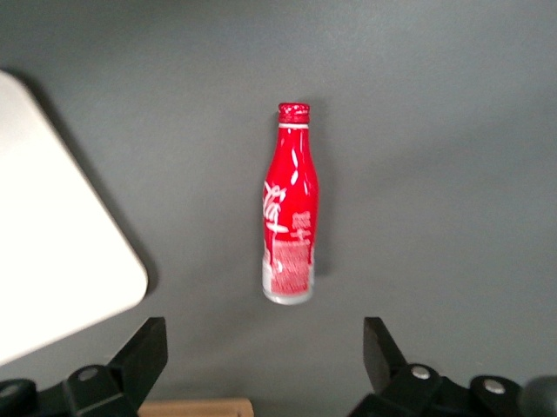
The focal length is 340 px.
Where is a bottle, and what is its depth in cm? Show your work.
Position in the image: (291, 188)
Endpoints: (290, 102), (290, 304)
Span in the image = 304 - 102 = 202 px
Physical span ~ 18.3 cm
Depth = focal length * physical span / span in the image = 340 * 18.3 / 202 = 30.8 cm
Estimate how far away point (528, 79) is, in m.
0.31
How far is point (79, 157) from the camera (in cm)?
32.7
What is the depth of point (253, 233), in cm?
35.0
